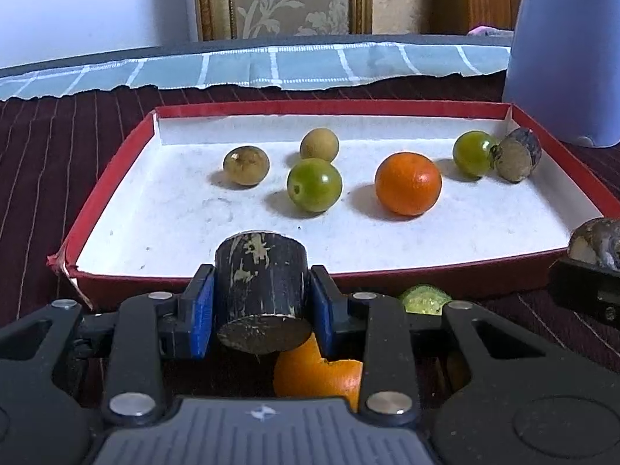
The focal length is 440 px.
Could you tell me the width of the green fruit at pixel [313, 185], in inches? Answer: 1.3 in
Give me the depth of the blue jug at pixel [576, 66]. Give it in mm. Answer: 321 mm
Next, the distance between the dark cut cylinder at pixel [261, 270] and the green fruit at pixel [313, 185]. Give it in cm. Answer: 13.5 cm
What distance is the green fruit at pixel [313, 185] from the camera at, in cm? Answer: 26.3 cm
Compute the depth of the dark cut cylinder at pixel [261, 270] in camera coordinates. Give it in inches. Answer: 5.3 in
